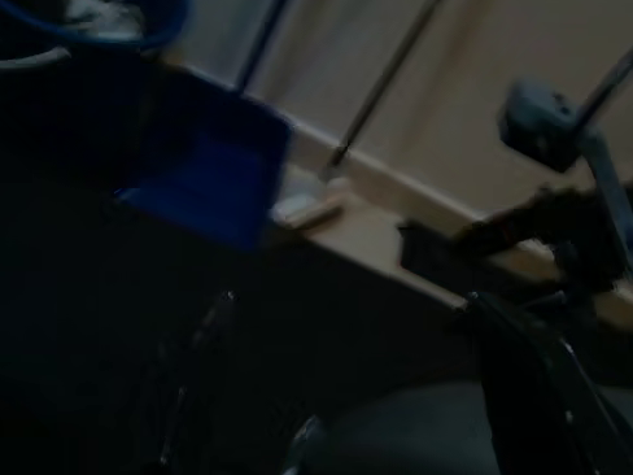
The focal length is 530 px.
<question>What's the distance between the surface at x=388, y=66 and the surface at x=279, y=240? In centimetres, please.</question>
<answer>roughly 35.6 centimetres</answer>
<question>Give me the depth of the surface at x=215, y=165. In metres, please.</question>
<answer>roughly 0.984 metres</answer>
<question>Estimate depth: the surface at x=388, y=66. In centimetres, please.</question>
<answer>roughly 90.5 centimetres</answer>
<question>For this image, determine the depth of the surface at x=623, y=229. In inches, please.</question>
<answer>roughly 10.3 inches</answer>
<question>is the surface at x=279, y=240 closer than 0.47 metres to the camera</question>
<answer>no</answer>
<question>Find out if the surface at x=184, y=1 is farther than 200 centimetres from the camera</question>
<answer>no</answer>
